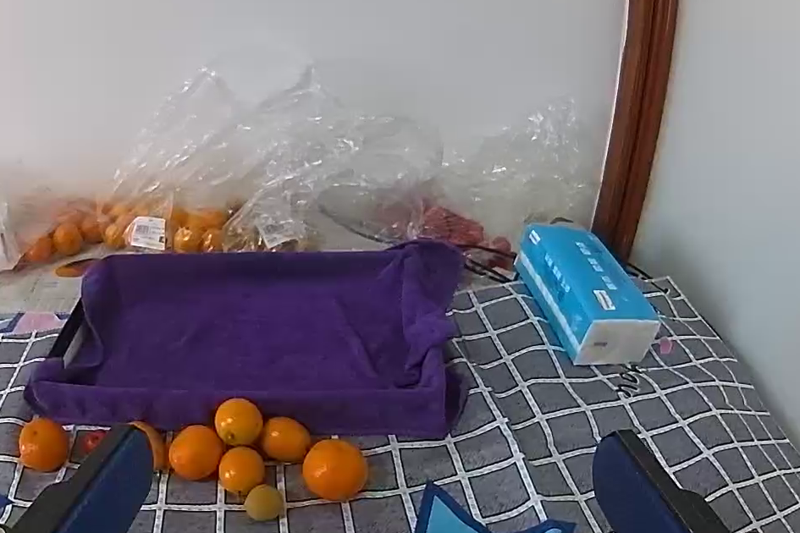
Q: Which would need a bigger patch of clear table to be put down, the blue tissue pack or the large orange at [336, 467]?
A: the blue tissue pack
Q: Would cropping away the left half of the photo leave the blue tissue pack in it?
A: yes
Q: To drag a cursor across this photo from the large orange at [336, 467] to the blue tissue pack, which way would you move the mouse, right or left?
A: right
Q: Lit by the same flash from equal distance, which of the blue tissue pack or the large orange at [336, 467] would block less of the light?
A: the large orange
